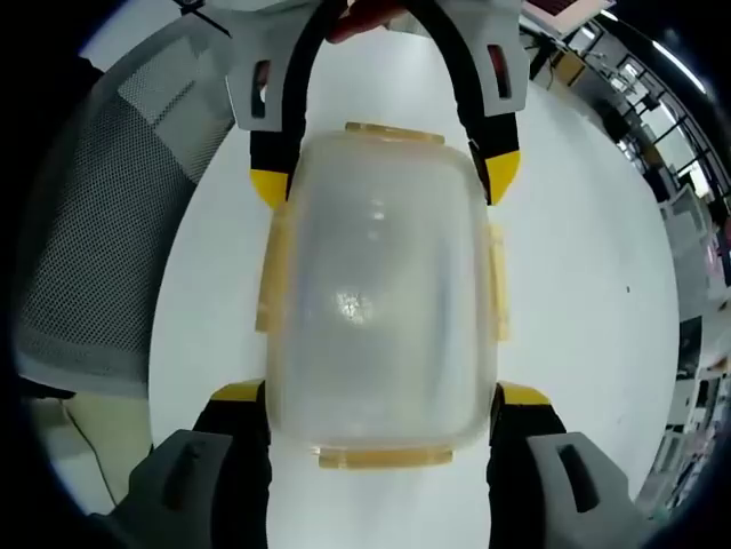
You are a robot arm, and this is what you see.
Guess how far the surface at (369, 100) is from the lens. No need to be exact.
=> about 9 inches
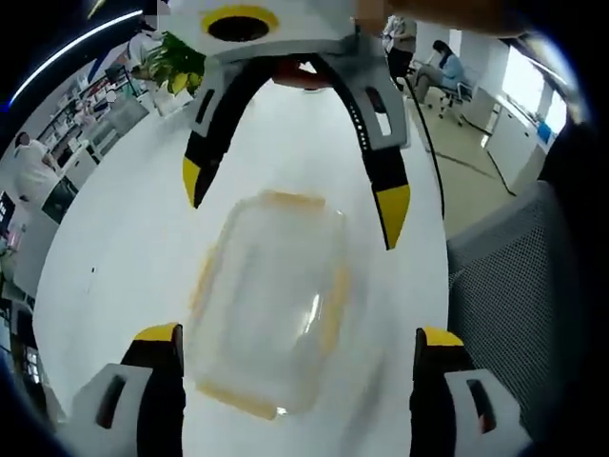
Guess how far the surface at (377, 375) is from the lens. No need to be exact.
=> about 6 inches
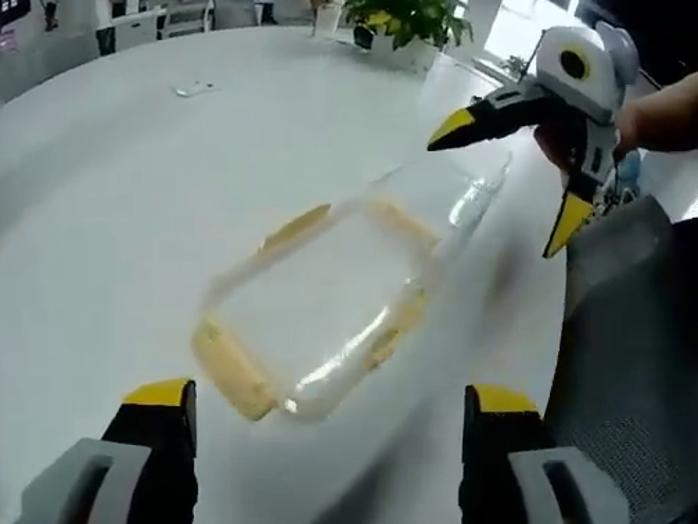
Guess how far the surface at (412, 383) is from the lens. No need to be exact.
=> about 7 inches
